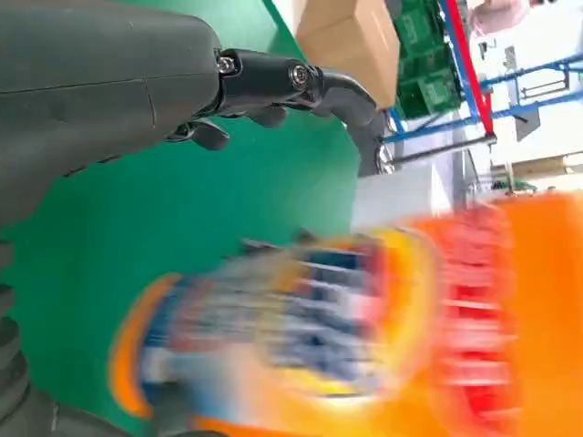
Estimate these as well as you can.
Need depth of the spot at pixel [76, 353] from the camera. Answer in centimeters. 30.4 cm.
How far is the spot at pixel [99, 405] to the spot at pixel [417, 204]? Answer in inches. 54.3 in.
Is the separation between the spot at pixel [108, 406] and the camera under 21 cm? Nope.
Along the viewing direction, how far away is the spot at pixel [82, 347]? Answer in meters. 0.308 m.
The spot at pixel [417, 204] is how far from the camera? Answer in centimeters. 151.8 cm.
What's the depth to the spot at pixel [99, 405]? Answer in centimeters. 31.3 cm.
